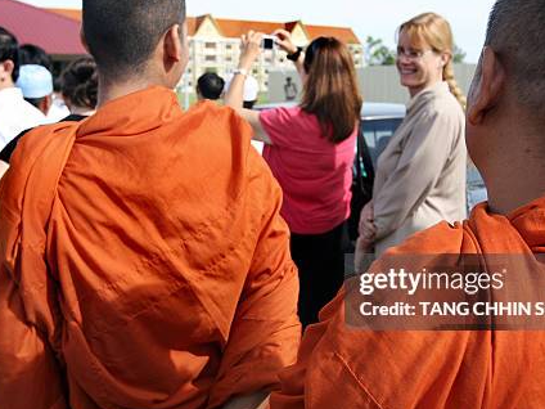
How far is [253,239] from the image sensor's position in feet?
4.20

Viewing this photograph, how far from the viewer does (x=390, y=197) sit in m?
2.57

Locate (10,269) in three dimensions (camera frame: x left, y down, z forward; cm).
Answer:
(56, 14, 118)

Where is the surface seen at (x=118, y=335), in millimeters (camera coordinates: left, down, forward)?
(333, 283, 1199)

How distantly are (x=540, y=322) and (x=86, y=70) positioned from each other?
110 inches

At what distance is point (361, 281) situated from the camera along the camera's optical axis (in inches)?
32.8

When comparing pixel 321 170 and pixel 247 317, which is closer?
pixel 247 317

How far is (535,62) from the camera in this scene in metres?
0.81

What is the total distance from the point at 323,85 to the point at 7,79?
1707 millimetres

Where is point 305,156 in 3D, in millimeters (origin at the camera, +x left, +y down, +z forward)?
(-186, -273, 3133)

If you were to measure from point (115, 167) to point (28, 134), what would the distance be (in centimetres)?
25

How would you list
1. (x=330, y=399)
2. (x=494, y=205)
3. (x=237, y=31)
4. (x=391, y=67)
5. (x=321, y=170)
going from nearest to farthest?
(x=330, y=399) → (x=494, y=205) → (x=321, y=170) → (x=391, y=67) → (x=237, y=31)

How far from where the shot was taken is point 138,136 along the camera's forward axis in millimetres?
1213

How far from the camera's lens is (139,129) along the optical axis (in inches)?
48.4

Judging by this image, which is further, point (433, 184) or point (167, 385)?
point (433, 184)

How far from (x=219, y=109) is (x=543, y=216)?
0.78 meters

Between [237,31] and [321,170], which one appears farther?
[237,31]

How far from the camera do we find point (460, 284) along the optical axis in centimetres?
75

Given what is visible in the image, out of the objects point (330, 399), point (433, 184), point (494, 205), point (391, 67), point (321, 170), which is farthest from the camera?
point (391, 67)

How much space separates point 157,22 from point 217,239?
59 cm

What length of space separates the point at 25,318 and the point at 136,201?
0.35 meters

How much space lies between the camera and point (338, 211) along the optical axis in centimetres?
343

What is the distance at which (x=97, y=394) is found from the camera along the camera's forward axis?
1234 mm
